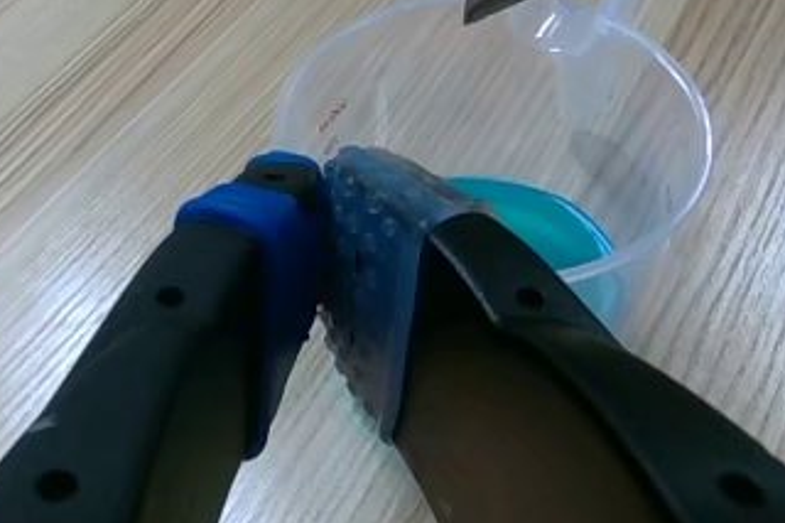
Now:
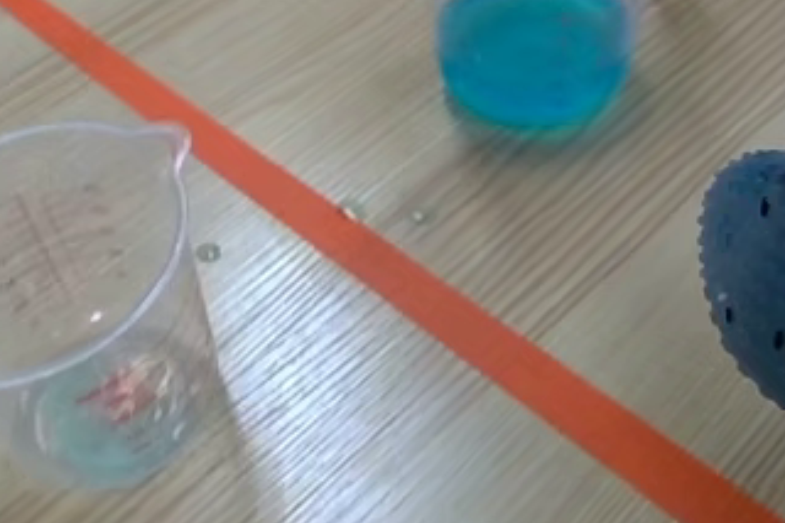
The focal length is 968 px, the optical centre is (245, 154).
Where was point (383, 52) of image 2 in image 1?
hidden
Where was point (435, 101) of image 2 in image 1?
[340, 408]
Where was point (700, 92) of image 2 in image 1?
[718, 338]
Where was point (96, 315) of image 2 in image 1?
out of view
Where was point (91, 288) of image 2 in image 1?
out of view
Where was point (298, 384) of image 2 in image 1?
out of view
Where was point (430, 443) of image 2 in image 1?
out of view
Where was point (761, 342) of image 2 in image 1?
on the gripper
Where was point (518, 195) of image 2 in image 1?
out of view
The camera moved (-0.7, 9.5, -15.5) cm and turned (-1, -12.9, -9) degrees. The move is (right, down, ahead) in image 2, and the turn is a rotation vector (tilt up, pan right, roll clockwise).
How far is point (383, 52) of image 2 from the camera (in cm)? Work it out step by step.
In image 1: hidden, so can't triangulate
Depth ≈ 43.7 cm
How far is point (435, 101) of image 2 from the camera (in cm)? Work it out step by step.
In image 1: (340, 408)
Lens distortion: small
Corrected for the turn = (340, 408) rotated by (1, 12.9, 9) degrees = (525, 431)
Disparity in y = 431 - 101 = 330 px
Pixels from centre = 431 - 154 = 277 px
Depth = (focal length * move down - pixels from centre * move ahead) / disparity = (968 * 9.5 - 277 * (-15.5)) / 330 = (9196 - (-4293.5)) / 330 = 13489.5 / 330 = 40.9 cm
